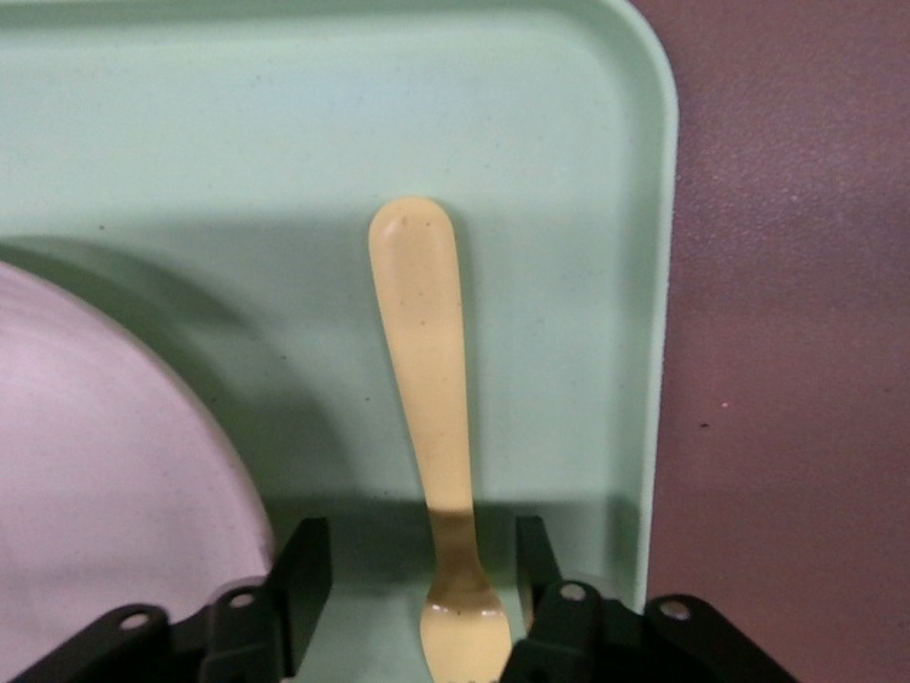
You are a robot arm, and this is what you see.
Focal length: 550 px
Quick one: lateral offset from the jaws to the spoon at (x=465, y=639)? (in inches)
Probably 0.5in right.

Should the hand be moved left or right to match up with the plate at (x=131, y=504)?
Left!

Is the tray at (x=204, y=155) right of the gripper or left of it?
Hmm, left.

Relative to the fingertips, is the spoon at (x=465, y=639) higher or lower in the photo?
The spoon at (x=465, y=639) is lower in the photo.

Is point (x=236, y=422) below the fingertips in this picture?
No.

